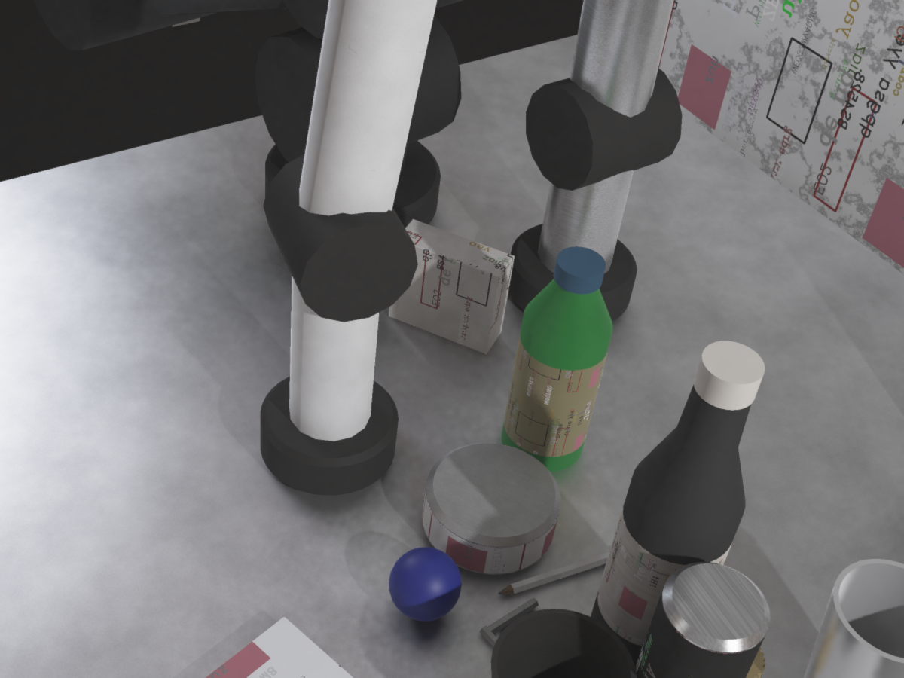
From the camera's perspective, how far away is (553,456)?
827mm

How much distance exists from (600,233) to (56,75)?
2096mm

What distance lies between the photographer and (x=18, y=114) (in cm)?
257.9

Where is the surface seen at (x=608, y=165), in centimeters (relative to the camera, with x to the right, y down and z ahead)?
(10.7, -11.9, 85.1)

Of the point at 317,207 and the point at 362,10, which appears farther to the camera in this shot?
the point at 317,207

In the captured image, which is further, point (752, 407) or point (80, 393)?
point (752, 407)

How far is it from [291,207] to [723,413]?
0.266 m

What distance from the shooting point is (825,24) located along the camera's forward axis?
119.1 centimetres

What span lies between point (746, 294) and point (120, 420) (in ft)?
1.636

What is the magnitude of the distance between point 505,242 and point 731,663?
49.6cm

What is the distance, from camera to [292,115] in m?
0.947

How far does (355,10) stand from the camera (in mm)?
602

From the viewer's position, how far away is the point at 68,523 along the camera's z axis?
0.764 meters

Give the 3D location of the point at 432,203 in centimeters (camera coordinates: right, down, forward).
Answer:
(-1.6, -11.1, 101.2)

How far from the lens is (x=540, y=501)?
0.770 m

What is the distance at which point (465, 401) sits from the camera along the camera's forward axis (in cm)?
87.8

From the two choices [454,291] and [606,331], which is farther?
[454,291]

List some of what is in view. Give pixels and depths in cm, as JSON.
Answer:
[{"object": "hex key", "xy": [506, 620], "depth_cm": 73.8}, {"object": "ball", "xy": [425, 584], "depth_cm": 71.0}]
